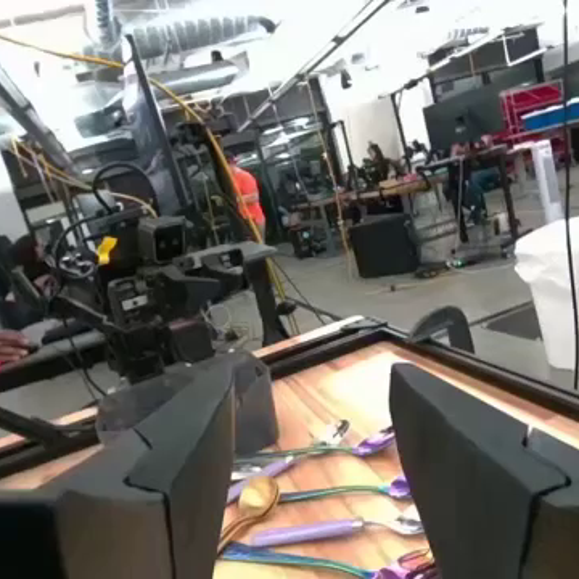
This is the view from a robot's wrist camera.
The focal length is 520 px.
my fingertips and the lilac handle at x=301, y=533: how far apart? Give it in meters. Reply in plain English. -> The lilac handle at x=301, y=533 is located 0.358 m from the end effector's fingertips.
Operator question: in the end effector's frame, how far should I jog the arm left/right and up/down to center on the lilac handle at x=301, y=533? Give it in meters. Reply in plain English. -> Aligning the claw with the lilac handle at x=301, y=533 in the gripper's own frame takes 0.012 m to the right and 0.275 m down.
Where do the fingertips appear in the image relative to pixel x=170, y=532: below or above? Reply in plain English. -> In the image, the fingertips are above pixel x=170, y=532.
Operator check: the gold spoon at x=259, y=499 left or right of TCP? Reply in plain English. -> From the hand's current position, the gold spoon at x=259, y=499 is to the left.
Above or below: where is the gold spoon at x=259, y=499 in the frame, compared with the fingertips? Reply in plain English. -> The gold spoon at x=259, y=499 appears below the fingertips in the frame.
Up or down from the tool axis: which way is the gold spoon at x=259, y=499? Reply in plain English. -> To aim directly at the gold spoon at x=259, y=499, the end effector must shift, in its own frame, down.
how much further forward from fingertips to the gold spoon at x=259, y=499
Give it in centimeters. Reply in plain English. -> In the gripper's forward direction, the gap from the tips to the gold spoon at x=259, y=499 measures 28.8 cm.
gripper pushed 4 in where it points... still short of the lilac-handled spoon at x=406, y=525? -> Yes
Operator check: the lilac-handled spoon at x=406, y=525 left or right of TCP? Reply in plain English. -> To center on the lilac-handled spoon at x=406, y=525, the arm must translate right.
